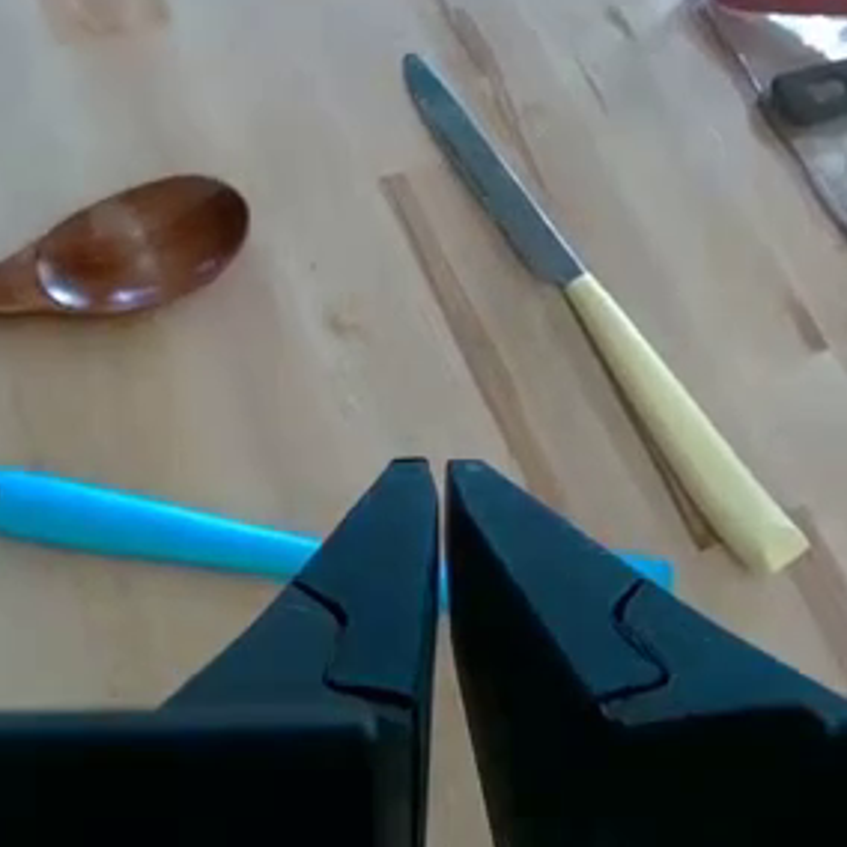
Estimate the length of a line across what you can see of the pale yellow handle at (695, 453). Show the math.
Real span: about 11.0 cm
Edge pixels: (563, 289), (785, 566)
Span in the image = sqrt((785 - 563)^2 + (566 - 289)^2) = 355 px
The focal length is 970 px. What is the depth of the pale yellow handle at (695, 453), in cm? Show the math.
Depth = focal length * real span / span in the image = 970 * 11.0 / 355 = 30.1 cm
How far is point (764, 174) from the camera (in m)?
0.37
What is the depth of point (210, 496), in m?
0.28
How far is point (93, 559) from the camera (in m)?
0.26
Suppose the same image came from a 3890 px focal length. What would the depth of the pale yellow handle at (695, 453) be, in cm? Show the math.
Depth = focal length * real span / span in the image = 3890 * 11.0 / 355 = 120.5 cm
